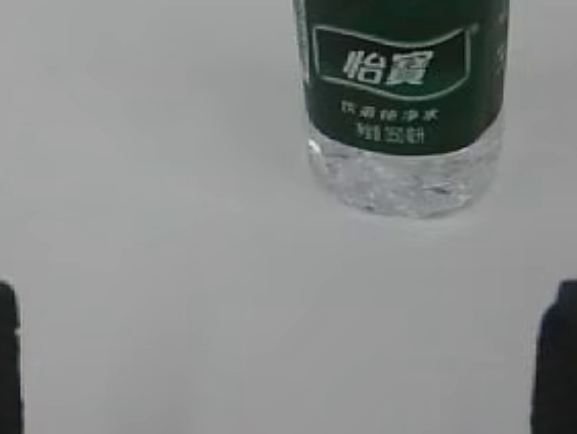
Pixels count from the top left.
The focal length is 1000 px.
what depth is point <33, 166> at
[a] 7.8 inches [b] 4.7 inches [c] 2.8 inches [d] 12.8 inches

[d] 12.8 inches

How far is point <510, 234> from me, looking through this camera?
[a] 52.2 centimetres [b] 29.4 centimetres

[b] 29.4 centimetres

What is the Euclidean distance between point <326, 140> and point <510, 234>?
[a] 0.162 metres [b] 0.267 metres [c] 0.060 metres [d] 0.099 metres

[c] 0.060 metres

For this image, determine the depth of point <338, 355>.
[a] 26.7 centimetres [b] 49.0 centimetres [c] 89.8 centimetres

[a] 26.7 centimetres

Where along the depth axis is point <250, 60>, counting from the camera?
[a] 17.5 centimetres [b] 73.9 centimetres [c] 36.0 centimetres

[c] 36.0 centimetres

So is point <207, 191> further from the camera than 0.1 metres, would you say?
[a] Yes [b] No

[a] Yes

